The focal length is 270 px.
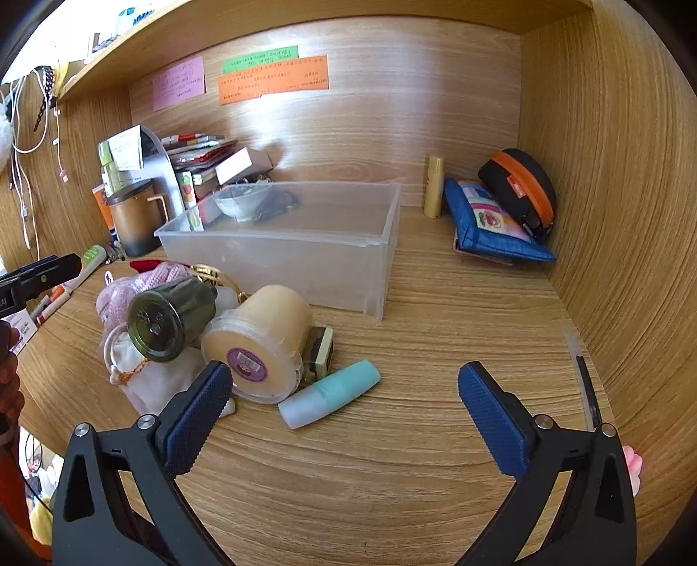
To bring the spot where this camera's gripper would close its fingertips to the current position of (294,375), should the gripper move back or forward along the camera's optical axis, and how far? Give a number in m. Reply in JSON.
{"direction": "forward", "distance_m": 0.025}

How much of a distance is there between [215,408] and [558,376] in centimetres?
24.5

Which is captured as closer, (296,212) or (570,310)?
(570,310)

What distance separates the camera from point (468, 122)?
33.8cm

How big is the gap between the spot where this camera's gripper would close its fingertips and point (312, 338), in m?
0.063

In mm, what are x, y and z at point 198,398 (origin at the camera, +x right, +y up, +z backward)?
(-48, -36, -74)

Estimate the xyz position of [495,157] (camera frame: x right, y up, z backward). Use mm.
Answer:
(214, 187, -305)

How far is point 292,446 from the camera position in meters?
0.146

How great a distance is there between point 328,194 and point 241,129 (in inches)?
9.79

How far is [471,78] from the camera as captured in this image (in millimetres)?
288

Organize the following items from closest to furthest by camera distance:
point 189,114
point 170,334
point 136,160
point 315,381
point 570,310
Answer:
1. point 170,334
2. point 315,381
3. point 570,310
4. point 136,160
5. point 189,114

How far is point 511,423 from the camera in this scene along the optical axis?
0.061 meters

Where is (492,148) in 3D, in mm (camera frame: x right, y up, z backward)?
(246, 233, -351)

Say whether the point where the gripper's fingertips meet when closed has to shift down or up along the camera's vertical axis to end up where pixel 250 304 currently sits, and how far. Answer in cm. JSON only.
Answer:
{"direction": "up", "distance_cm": 2.6}

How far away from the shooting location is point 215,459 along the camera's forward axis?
5.30 inches

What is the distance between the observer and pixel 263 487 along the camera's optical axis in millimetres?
123

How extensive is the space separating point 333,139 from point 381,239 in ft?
0.998

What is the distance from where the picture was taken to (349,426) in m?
0.158

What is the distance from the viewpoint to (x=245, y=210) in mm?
389

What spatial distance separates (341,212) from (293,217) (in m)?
0.073

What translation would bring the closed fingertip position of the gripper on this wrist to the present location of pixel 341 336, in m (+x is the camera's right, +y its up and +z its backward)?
(-0.004, -0.003, -0.094)

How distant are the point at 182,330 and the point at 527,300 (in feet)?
1.017

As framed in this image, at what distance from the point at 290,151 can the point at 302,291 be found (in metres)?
0.308

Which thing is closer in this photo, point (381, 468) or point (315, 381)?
point (381, 468)

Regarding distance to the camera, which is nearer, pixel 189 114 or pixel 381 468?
pixel 381 468

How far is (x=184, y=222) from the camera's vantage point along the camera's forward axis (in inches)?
11.33

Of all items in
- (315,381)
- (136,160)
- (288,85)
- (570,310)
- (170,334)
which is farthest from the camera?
(288,85)
